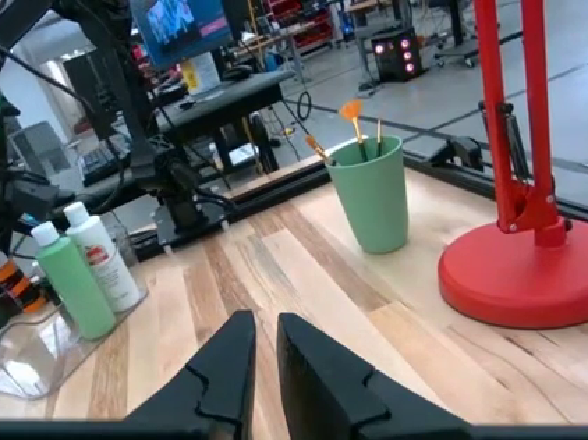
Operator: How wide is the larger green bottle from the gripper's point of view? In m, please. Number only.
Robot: 0.050
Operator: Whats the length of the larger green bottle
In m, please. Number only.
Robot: 0.167
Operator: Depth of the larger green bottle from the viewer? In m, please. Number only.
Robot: 0.570
